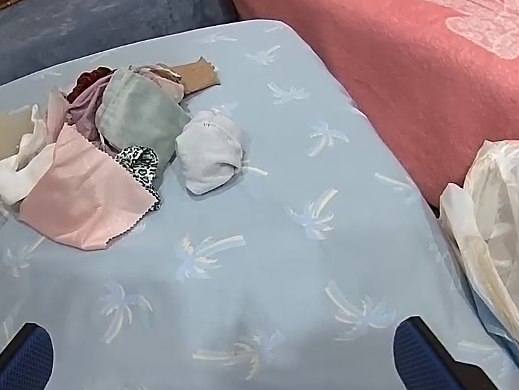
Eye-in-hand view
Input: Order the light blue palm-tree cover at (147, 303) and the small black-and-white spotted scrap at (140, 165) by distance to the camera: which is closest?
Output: Looking at the light blue palm-tree cover at (147, 303) and the small black-and-white spotted scrap at (140, 165), the camera sits closer to the light blue palm-tree cover.
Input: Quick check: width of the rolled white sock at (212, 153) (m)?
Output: To grasp the rolled white sock at (212, 153), the gripper must open about 0.058 m.
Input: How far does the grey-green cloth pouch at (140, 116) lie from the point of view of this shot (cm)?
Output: The camera sees the grey-green cloth pouch at (140, 116) at a depth of 38.3 cm.
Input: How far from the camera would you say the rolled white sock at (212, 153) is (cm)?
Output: In this image, the depth of the rolled white sock at (212, 153) is roughly 34.2 cm.
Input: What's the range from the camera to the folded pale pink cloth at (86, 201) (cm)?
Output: Looking through the camera, the folded pale pink cloth at (86, 201) is about 33.5 cm away.
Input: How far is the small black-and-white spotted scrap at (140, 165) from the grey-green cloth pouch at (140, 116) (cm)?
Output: The vector from the small black-and-white spotted scrap at (140, 165) to the grey-green cloth pouch at (140, 116) has a length of 5.3 cm.
